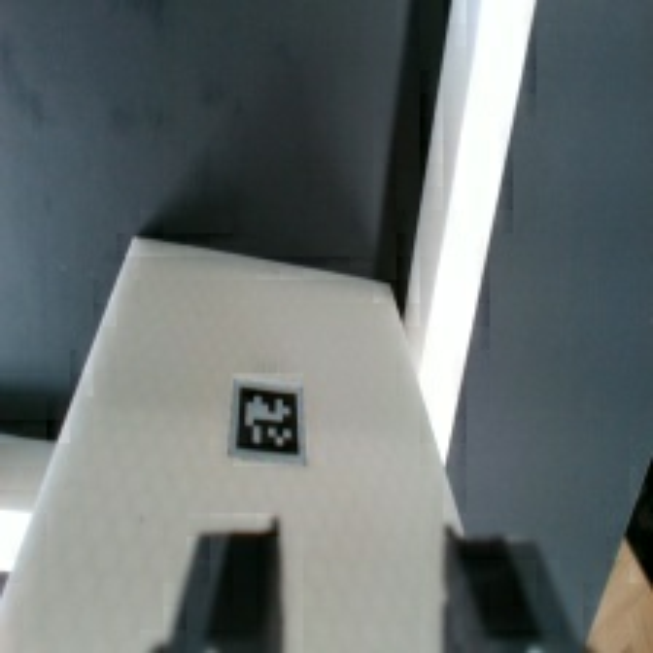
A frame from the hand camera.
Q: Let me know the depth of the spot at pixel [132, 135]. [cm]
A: Approx. 19.5cm.
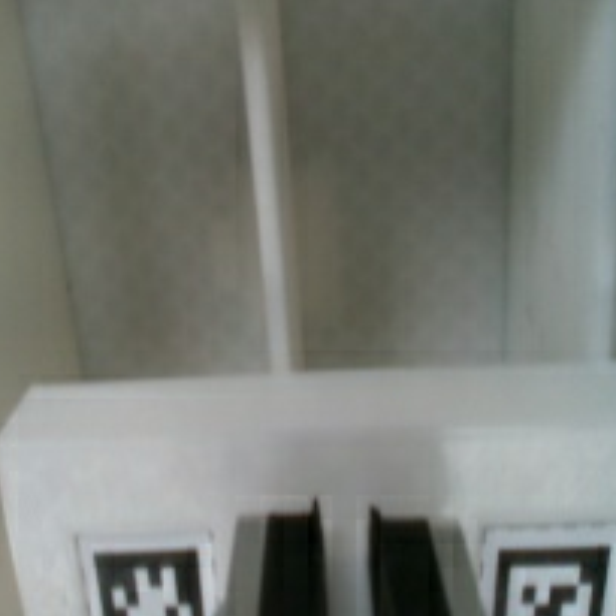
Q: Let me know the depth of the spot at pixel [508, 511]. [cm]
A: Approx. 10.5cm.
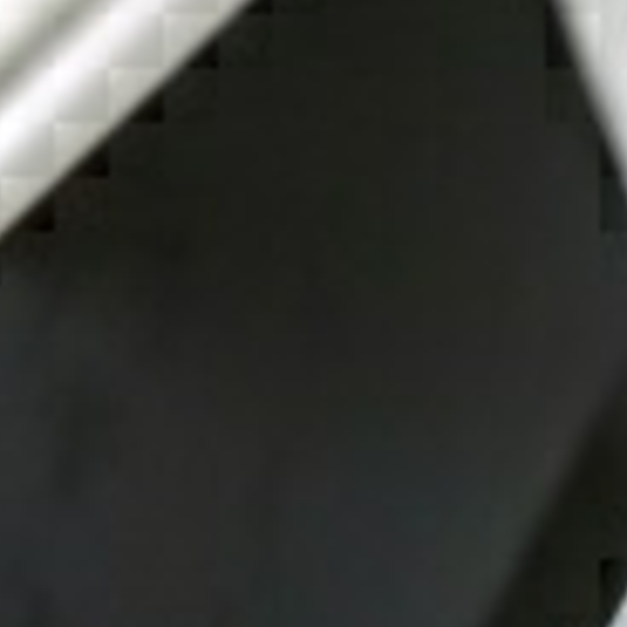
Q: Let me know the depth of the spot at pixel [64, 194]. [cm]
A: Approx. 19.3cm.
